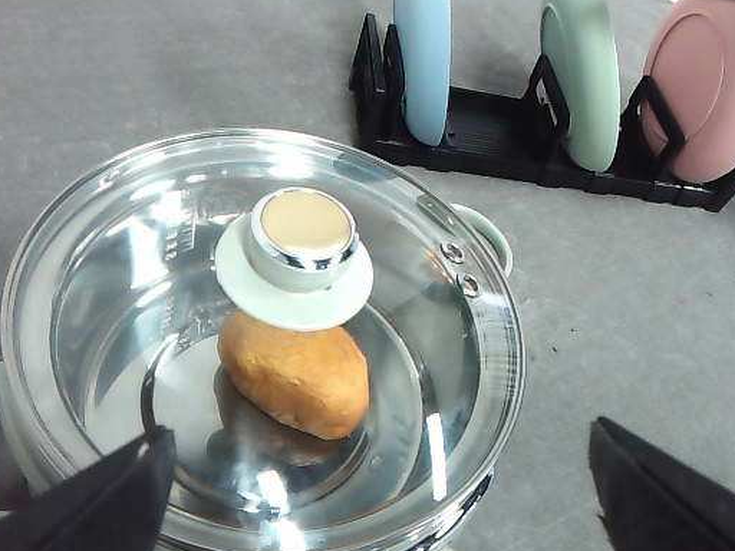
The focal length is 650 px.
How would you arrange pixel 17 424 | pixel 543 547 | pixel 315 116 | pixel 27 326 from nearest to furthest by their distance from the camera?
pixel 17 424 < pixel 27 326 < pixel 543 547 < pixel 315 116

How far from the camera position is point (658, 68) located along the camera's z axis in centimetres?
67.3

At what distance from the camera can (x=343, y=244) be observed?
0.275 metres

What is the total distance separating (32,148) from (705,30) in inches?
23.28

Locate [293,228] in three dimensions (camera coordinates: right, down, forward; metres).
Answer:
(-0.031, -0.020, 0.274)

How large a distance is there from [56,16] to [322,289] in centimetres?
52.1

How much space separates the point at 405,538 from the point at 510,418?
0.257ft

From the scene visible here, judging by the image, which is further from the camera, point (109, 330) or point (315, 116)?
point (315, 116)

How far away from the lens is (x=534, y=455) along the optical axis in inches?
18.11

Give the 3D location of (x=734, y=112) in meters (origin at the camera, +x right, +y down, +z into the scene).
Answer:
(0.328, -0.146, 0.576)

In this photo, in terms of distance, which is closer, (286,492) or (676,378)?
(286,492)

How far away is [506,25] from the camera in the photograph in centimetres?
85.4

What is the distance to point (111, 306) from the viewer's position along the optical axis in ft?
1.166

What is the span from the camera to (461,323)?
0.367m

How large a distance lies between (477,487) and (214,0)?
62.8cm

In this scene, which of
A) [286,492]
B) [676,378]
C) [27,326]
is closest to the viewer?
[27,326]

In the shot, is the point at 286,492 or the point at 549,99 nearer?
the point at 286,492

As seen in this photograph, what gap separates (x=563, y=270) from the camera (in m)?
0.588

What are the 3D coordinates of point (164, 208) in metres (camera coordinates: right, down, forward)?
(-0.113, -0.037, 0.368)

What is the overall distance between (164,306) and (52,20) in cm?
40.0

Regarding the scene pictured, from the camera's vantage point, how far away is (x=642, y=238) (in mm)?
644

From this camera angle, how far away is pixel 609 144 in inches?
23.57

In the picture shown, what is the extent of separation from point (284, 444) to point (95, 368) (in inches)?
4.46
